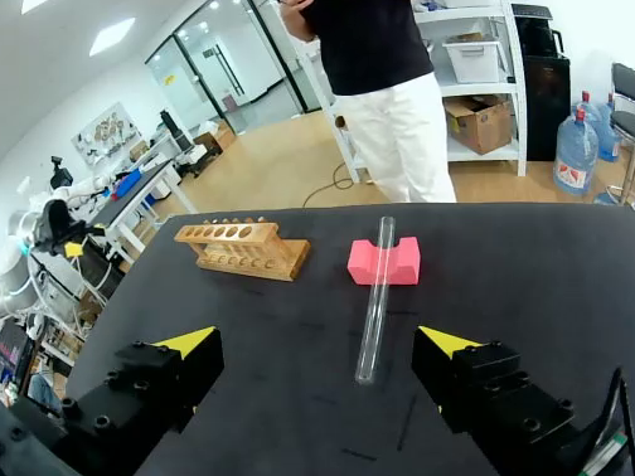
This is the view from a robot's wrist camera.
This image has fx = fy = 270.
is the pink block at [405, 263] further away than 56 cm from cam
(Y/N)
N
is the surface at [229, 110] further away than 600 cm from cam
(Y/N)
N
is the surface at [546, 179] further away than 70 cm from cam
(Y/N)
Y
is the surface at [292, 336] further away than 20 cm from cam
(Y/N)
Y
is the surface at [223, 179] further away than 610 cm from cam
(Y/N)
N
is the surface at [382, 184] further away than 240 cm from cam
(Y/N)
N
